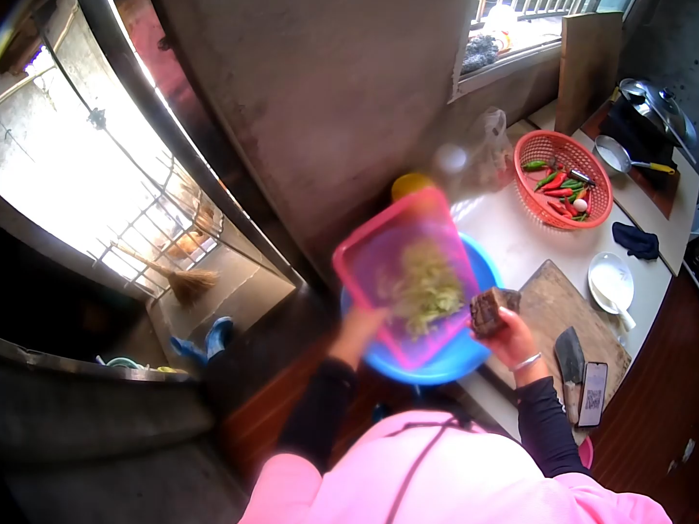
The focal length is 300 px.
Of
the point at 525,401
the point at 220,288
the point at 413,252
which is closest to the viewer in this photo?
the point at 525,401

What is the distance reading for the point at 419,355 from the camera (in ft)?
1.927

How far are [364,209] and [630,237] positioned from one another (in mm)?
834

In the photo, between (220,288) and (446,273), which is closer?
(446,273)

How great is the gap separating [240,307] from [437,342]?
1190 millimetres

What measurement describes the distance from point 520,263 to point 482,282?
0.176 metres

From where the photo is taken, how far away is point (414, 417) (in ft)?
1.444

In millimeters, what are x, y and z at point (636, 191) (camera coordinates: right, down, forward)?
(985, -257, 655)

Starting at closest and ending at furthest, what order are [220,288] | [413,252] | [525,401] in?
[525,401] < [413,252] < [220,288]

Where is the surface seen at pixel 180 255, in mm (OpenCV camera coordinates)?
(-1189, -42, 1835)

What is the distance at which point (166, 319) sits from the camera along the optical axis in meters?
1.707

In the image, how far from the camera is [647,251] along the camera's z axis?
0.578 metres

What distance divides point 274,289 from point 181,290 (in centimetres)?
76.6

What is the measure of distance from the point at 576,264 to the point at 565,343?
255 mm

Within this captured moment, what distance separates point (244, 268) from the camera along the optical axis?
1779mm

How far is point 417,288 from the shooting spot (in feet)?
1.916

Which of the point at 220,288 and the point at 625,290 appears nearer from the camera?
the point at 625,290

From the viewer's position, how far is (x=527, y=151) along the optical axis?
735 mm

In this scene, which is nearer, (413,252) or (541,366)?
(541,366)

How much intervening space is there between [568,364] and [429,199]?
50.2 centimetres

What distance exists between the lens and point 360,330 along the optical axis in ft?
1.513

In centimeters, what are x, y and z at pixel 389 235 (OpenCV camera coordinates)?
(7.4, -5.0, 55.7)

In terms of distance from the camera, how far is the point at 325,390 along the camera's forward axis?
0.406 m
